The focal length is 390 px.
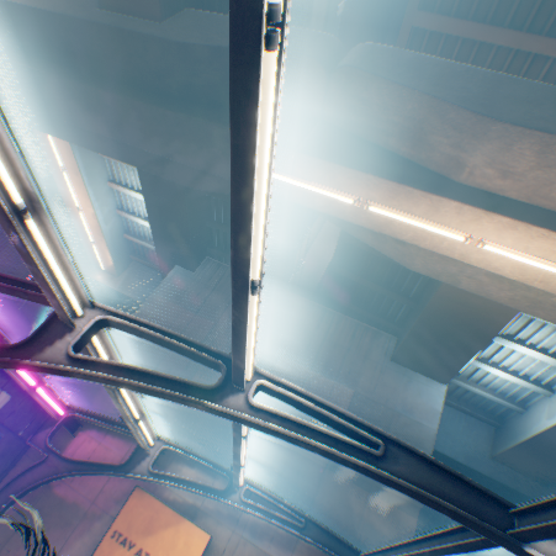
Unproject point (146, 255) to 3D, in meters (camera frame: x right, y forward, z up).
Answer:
(-7.69, 22.03, 1.28)

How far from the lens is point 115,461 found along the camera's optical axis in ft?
41.6

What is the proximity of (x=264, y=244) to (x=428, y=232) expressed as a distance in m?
6.73

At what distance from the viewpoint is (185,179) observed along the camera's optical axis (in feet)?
40.6

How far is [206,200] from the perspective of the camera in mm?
16159

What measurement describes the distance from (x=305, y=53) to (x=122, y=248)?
50.7 ft

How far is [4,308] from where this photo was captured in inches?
370

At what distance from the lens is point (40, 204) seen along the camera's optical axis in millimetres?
4369

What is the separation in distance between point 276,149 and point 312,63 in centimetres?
206

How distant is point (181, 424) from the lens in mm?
13658

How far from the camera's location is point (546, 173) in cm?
808

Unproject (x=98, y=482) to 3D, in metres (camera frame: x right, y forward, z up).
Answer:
(-5.85, 12.24, -6.62)

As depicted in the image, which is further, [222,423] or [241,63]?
[222,423]

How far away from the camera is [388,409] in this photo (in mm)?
14838

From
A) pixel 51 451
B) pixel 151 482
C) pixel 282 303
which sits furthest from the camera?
pixel 282 303

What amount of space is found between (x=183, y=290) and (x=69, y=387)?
6.00 m

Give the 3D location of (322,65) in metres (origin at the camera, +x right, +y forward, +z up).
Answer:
(0.97, 9.17, 4.87)

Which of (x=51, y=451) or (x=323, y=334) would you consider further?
(x=323, y=334)

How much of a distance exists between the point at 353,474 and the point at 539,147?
35.0 feet

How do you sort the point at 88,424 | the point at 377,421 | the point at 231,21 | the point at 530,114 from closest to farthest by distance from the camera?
the point at 231,21
the point at 530,114
the point at 88,424
the point at 377,421

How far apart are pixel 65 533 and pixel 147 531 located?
9.01 ft

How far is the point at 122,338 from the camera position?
1544 cm

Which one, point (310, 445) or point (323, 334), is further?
point (323, 334)
